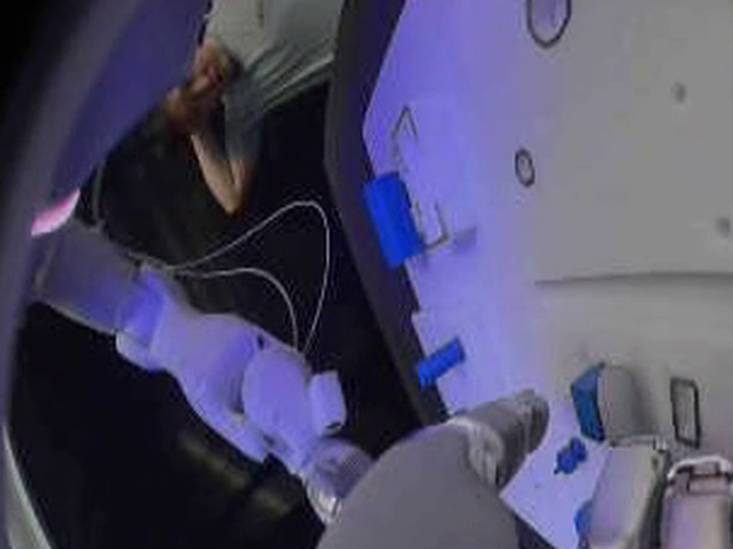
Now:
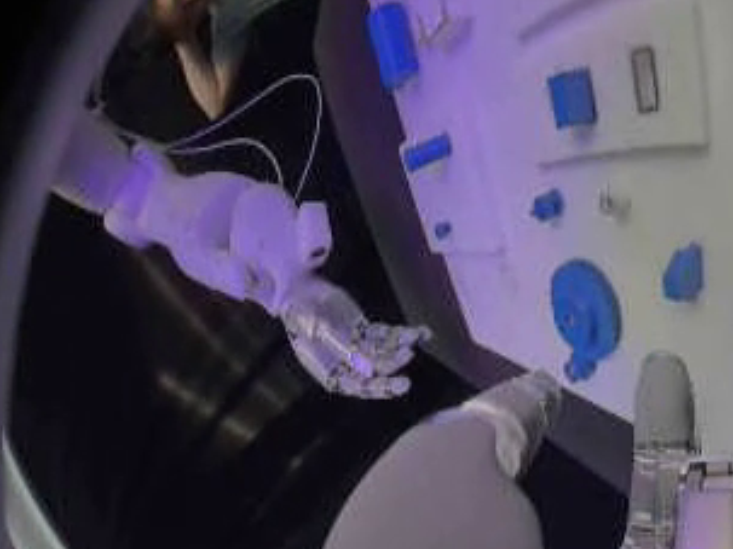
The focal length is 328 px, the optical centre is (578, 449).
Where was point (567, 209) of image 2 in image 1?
[593, 458]
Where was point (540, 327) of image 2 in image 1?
[566, 526]
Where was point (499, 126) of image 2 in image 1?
[516, 358]
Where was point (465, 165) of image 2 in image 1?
[481, 370]
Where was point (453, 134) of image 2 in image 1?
[466, 342]
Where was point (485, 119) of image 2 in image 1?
[499, 343]
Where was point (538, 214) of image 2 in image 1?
[563, 466]
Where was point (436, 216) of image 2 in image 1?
[455, 396]
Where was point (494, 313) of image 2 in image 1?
[518, 490]
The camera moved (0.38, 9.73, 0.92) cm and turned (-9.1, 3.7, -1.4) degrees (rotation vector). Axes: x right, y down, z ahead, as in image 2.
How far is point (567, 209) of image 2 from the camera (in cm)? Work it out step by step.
Match in image 1: (593, 458)
Lens distortion: too large to triangulate
Depth ≈ 19.1 cm
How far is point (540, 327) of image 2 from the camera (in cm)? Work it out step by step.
Match in image 1: (566, 526)
Lens distortion: too large to triangulate
Depth ≈ 29.0 cm
